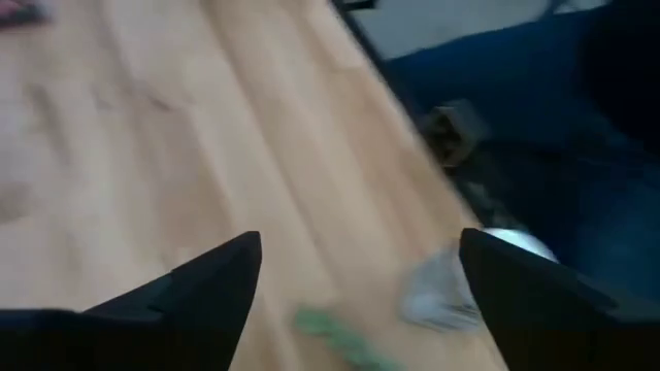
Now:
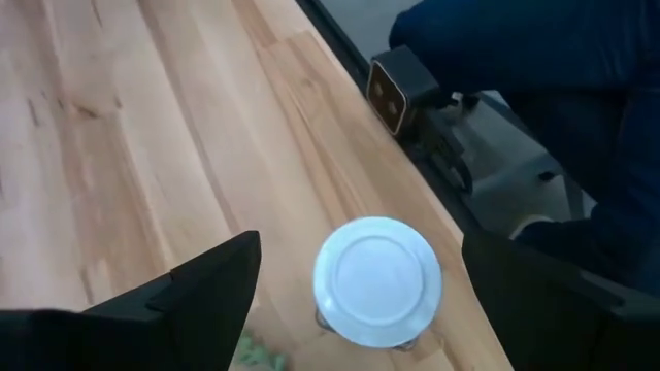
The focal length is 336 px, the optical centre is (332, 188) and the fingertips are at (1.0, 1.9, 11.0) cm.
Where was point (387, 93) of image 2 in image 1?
[448, 133]
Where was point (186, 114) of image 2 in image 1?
[259, 121]
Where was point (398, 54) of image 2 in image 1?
[462, 105]
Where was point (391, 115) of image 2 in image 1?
[445, 150]
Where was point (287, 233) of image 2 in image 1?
[356, 241]
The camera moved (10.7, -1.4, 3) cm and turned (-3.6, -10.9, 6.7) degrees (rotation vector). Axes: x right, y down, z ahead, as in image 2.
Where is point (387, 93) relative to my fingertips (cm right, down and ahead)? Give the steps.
Match in image 1: (448, 133)
Lens distortion: small
Without the rotation = (448, 133) rotated by (3.6, 10.9, -6.7) degrees = (518, 86)
Parallax in x = 518 - 387 = 131 px
Pixels from centre = 518 - 332 = 186 px
Depth = (focal length · move right - pixels from centre · move ahead) / parallax = (336 · 10.7 - 186 · 3) / 131 = (3595.2 - 558) / 131 = 3037.2 / 131 = 23.2 cm
Right of the camera = (x - centre x) · depth / focal length = (387 - 332) · 23.2 / 336 = 3.8 cm
Down from the camera = (y - centre y) · depth / focal length = (93 - 188) · 23.2 / 336 = -6.6 cm
From the fingertips = (right, down, depth) - fingertips = (3.8, -6.6, 23.2) - (1.0, 1.9, 11.0) = (2.8, -8.5, 12.2) cm
Would closing now pinch that exact spot? no
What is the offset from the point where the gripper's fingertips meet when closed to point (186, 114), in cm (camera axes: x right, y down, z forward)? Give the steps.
Match in image 1: (259, 121)
Lens distortion: small
Without the rotation = (259, 121) rotated by (3.6, 10.9, -6.7) degrees = (315, 106)
Parallax in x = 315 - 186 = 129 px
Pixels from centre = 315 - 332 = -17 px
Depth = (focal length · move right - pixels from centre · move ahead) / parallax = (336 · 10.7 - (-17) · 3) / 129 = (3595.2 - (-51)) / 129 = 3646.2 / 129 = 28.3 cm
Right of the camera ≈ -12.5 cm
Down from the camera ≈ -6.3 cm
From the fingertips = (right, down, depth) - fingertips = (-12.5, -6.3, 28.3) - (1.0, 1.9, 11.0) = (-13.5, -8.2, 17.3) cm
Would closing now pinch that exact spot? no
